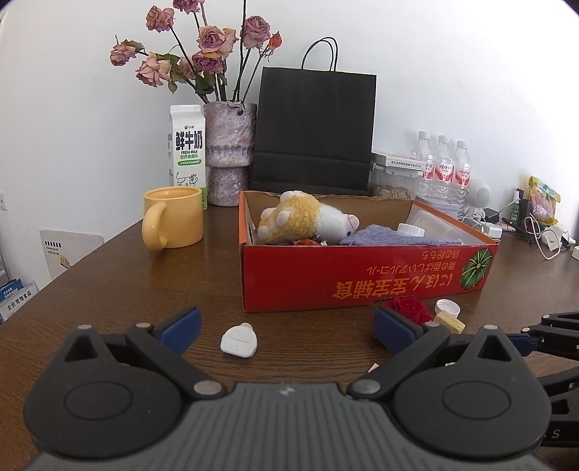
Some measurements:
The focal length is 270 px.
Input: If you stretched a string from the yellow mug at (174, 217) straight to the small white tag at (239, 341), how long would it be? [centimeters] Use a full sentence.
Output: The 3D distance between the yellow mug at (174, 217) and the small white tag at (239, 341) comes to 23.2 centimeters.
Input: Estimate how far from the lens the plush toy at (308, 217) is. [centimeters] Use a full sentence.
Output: From where the picture was taken, the plush toy at (308, 217) is about 32.8 centimeters away.
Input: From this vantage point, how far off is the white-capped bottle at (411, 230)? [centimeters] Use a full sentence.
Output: In camera coordinates, the white-capped bottle at (411, 230) has a depth of 32.0 centimeters.
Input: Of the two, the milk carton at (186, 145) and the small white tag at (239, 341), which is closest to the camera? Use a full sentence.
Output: Comparing how far the milk carton at (186, 145) and the small white tag at (239, 341) are from the camera, the nearer is the small white tag.
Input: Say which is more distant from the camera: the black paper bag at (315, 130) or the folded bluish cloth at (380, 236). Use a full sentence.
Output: Of the black paper bag at (315, 130) and the folded bluish cloth at (380, 236), the one farther from the camera is the black paper bag.
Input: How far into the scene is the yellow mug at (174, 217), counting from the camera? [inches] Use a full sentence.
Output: Seen from the camera, the yellow mug at (174, 217) lies at a depth of 14.2 inches.
